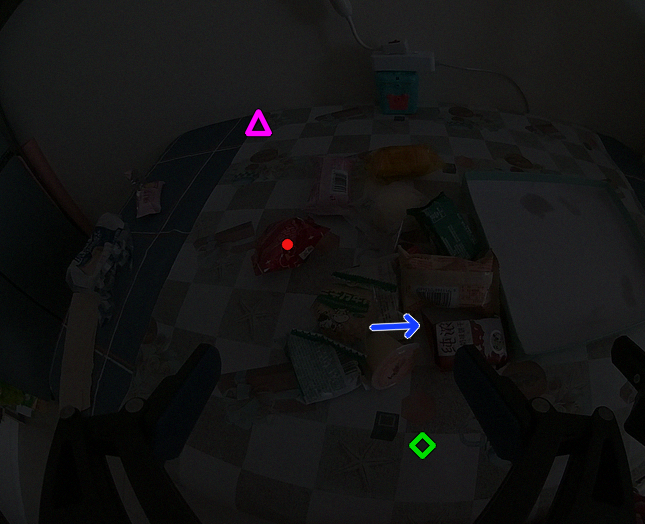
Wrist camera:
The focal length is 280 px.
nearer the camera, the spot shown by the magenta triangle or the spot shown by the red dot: The spot shown by the red dot.
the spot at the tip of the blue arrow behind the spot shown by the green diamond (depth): 6.4 centimeters.
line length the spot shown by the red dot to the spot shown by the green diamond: 22.7 centimeters.
